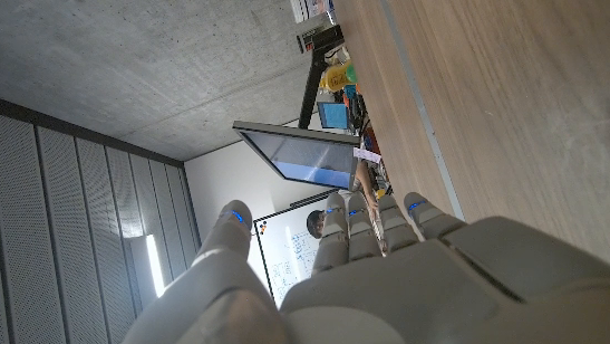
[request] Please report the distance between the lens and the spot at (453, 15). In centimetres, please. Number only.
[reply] 21.1
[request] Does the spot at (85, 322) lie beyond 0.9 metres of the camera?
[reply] Yes
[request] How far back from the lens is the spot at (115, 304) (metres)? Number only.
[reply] 1.417
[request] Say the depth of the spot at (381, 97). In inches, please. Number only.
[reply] 17.6
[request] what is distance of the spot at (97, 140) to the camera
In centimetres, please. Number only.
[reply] 169.2
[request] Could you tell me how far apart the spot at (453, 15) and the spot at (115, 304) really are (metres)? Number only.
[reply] 1.937
